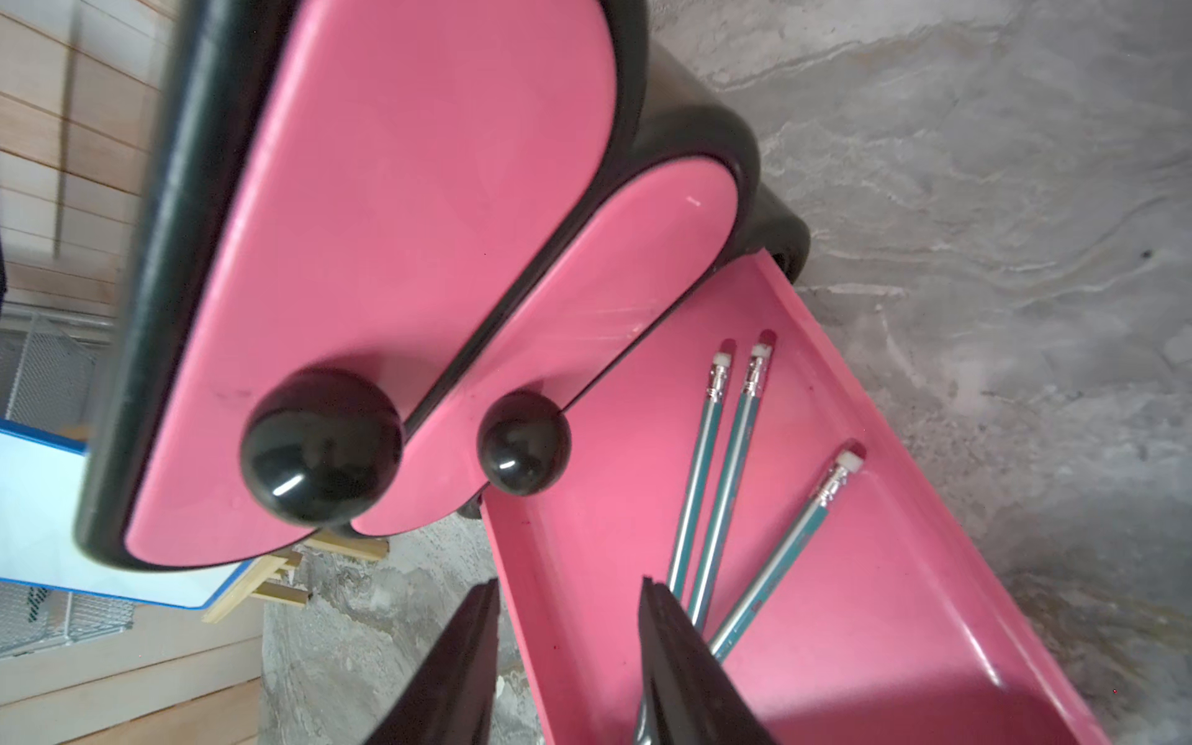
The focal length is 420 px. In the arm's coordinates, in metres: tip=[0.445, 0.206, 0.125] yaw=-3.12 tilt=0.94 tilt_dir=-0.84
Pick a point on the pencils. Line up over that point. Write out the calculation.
Pencils: at (729, 484)
Spot straight below the gripper: (742, 542)
Gap right in the picture ≈ -0.003 m
Gap up in the picture ≈ 0.021 m
Picture right, in the arm's axes = (cos(yaw), sin(yaw)) = (cos(-3.12), sin(-3.12)) = (-1.000, -0.022)
Picture up, in the arm's axes = (-sin(yaw), cos(yaw)) = (0.022, -1.000)
Move = gap right * picture right + gap up * picture up = -0.003 * (-1.000, -0.022) + 0.021 * (0.022, -1.000) = (0.003, -0.021) m
Goal = tip + move = (0.445, 0.206) + (0.003, -0.021) = (0.448, 0.185) m
Distance to move = sqrt(0.003^2 + (-0.021)^2) = 0.021 m
Already lined up (within 0.02 m)? 0.021 >= 0.02, so no
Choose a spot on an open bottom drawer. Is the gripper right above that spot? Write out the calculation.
Open bottom drawer: at (870, 612)
Spot straight below the gripper: (742, 542)
Gap right in the picture ≈ 0.041 m
Gap up in the picture ≈ -0.016 m
Picture right, in the arm's axes = (cos(yaw), sin(yaw)) = (cos(-3.12), sin(-3.12)) = (-1.000, -0.022)
Picture up, in the arm's axes = (-sin(yaw), cos(yaw)) = (0.022, -1.000)
Move = gap right * picture right + gap up * picture up = 0.041 * (-1.000, -0.022) + (-0.016) * (0.022, -1.000) = (-0.041, 0.015) m
Goal = tip + move = (0.445, 0.206) + (-0.041, 0.015) = (0.404, 0.221) m
Distance to move = sqrt((-0.041)^2 + 0.015^2) = 0.044 m
Lined up (within 0.02 m)? 0.044 >= 0.02, so no
